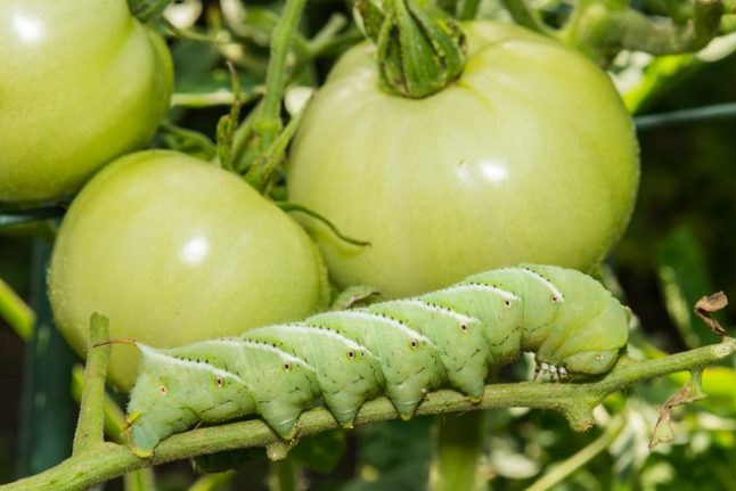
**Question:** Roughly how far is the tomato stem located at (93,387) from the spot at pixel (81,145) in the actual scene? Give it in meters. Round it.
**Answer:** 0.06 metres

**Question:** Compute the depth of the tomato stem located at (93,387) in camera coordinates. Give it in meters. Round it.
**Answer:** 0.36 metres

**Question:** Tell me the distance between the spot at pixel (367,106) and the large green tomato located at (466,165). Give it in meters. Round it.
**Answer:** 0.03 metres

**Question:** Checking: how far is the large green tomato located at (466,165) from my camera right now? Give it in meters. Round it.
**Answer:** 0.39 metres

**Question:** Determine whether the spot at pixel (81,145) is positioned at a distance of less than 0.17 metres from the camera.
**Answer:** no

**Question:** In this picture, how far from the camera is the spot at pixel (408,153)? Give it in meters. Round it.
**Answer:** 0.40 metres

